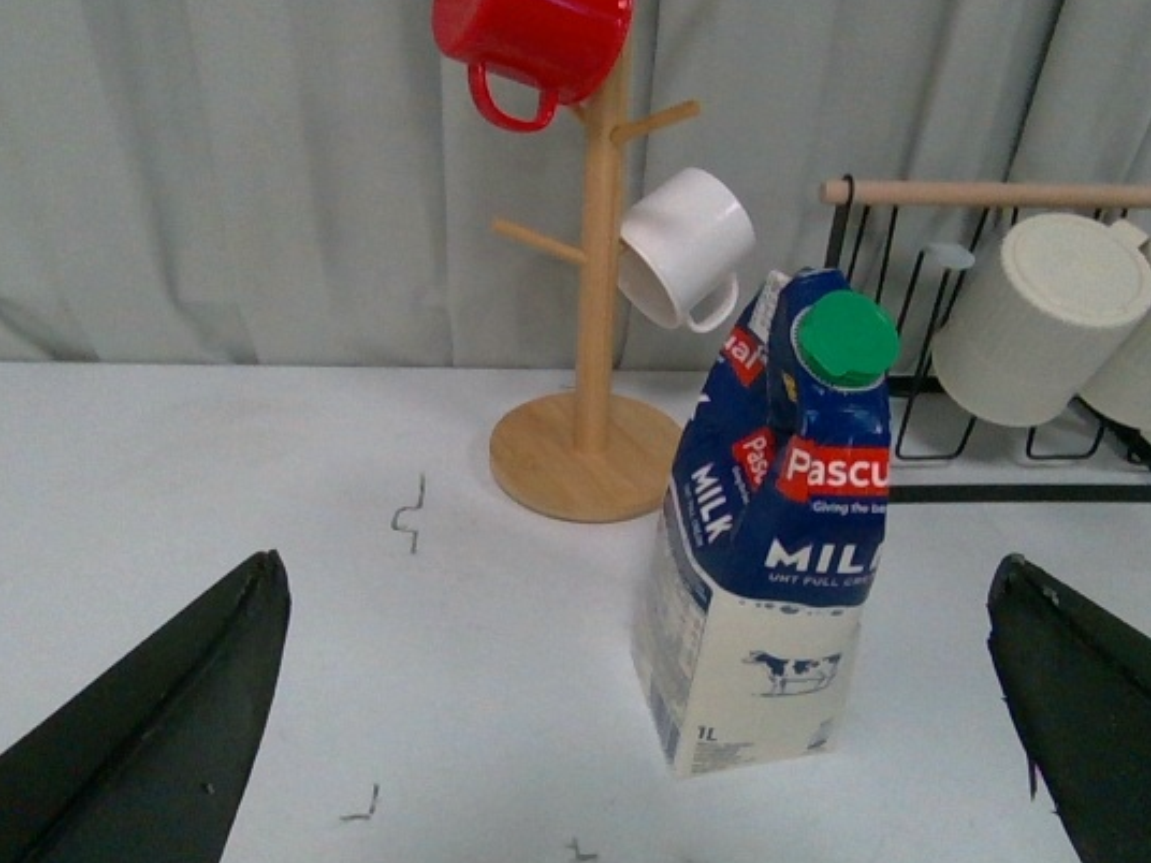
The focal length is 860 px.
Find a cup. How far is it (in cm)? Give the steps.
Location: (686, 237)
Edge pixels: (659, 323), (707, 174)
Span in pixels = √((707 - 659)² + (323 - 174)²) = 157 px
Physical span ≈ 9.0 cm
Depth = focal length × physical span / span in pixels = 860 × 9.0 / 157 = 49.3 cm
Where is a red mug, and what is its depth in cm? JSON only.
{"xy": [533, 1], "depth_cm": 36.8}
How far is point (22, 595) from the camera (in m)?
0.453
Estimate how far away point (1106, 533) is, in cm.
50.6
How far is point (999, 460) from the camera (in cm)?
55.5
